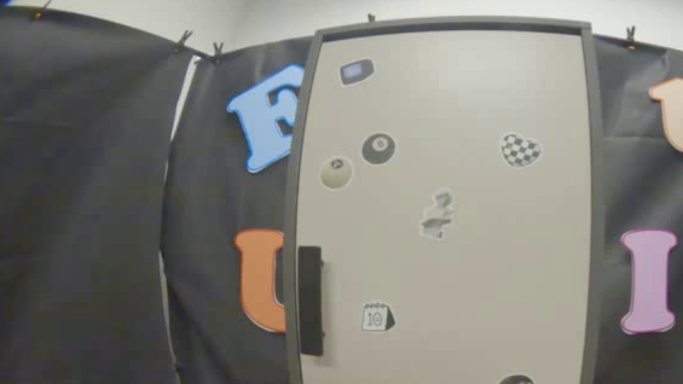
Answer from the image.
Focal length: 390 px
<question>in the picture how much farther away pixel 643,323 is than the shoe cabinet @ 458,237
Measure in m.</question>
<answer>0.275 m</answer>
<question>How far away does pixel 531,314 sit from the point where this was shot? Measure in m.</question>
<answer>0.392 m</answer>
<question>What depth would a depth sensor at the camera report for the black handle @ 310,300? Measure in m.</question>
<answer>0.488 m</answer>
